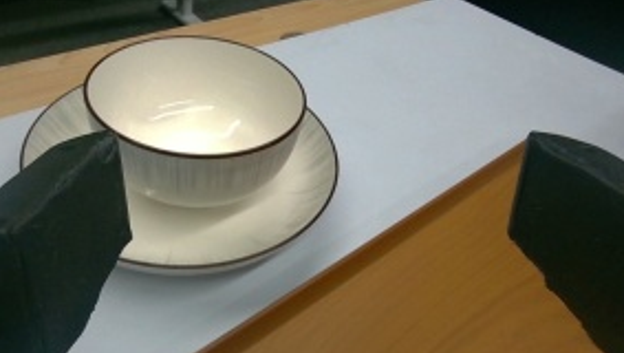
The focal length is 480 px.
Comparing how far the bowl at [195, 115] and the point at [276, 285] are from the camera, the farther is the bowl at [195, 115].
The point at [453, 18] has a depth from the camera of 0.58m.
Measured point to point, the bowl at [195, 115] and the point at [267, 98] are 0.05m apart.
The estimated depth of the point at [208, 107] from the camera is 0.31m.
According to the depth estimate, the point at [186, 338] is 0.22m from the camera.
